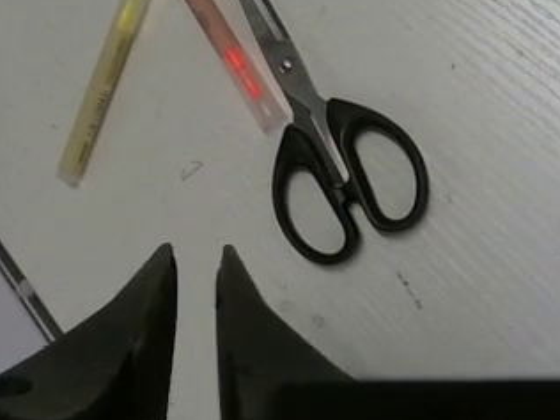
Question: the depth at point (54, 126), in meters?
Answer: Depth: 0.353 meters.

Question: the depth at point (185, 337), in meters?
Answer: Depth: 0.316 meters.

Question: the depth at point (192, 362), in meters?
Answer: Depth: 0.314 meters.

